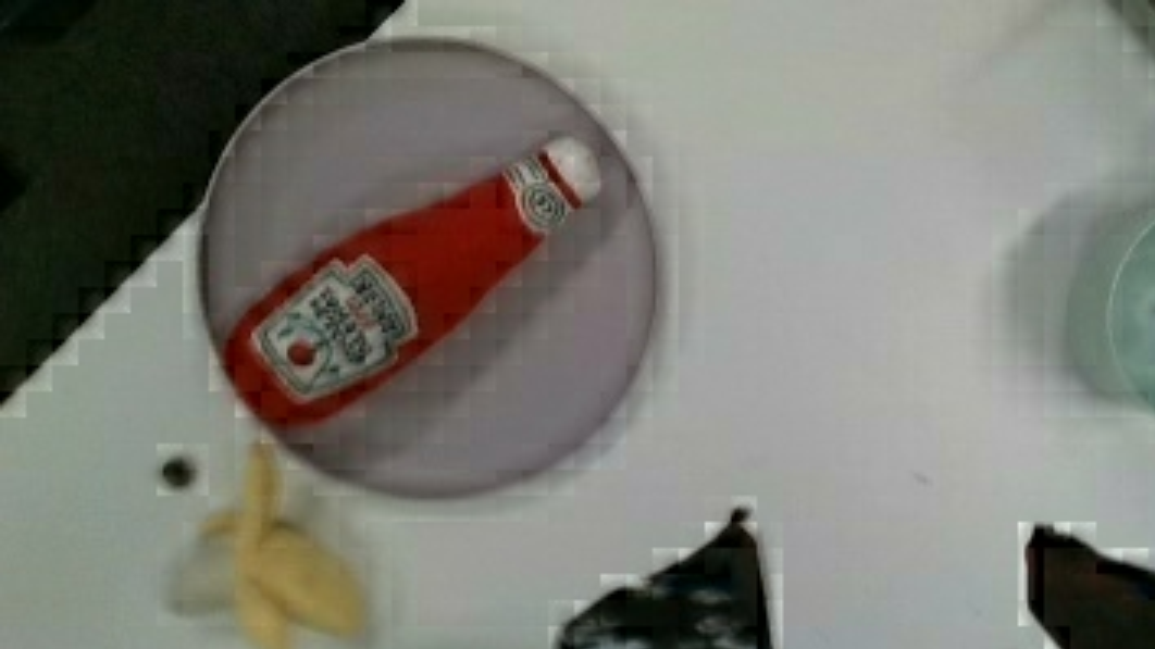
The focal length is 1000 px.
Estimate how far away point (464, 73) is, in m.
0.525
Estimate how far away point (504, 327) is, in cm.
54.1
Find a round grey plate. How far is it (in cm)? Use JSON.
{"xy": [406, 119], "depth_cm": 52.5}
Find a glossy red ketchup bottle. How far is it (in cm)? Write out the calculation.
Position in the image: (389, 288)
Edges: (241, 396), (589, 152)
Size in pixels = sqrt((589 - 241)**2 + (396 - 152)**2) = 425 px
True size ~ 21.4 cm
Distance from the camera = focal length * true size / size in pixels = 1000 * 21.4 / 425 = 50.4 cm
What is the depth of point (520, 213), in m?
0.505
